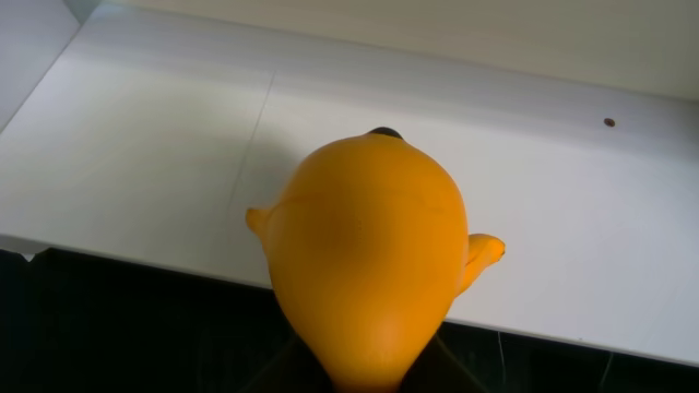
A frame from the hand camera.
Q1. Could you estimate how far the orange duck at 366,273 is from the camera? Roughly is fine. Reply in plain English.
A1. Roughly 0.07 m from the viewpoint.

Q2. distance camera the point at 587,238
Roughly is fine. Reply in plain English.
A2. The point at 587,238 sits about 0.22 m away.

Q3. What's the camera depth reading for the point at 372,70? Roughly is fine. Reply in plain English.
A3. Estimated at 0.27 m.

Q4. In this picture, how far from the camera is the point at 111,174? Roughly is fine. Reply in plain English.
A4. Close to 0.22 m.

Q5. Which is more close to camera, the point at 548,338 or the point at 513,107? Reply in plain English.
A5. the point at 548,338

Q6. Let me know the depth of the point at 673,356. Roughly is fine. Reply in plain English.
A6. That's 0.19 m.

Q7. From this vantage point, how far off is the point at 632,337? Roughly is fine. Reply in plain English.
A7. I'd estimate 0.19 m.

